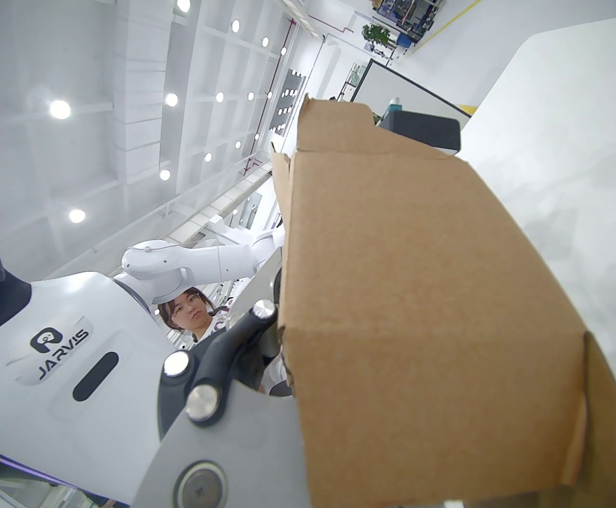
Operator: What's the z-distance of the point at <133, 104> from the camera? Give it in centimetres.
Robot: I'd estimate 349.7 cm.
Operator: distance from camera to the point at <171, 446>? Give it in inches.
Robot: Around 1.9 in.
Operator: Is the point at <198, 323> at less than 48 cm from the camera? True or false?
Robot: false
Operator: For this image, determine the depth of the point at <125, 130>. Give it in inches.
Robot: Estimated at 140.1 in.
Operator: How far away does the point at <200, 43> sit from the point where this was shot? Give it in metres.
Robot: Maybe 3.830 m.
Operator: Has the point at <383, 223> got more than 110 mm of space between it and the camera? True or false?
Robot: false
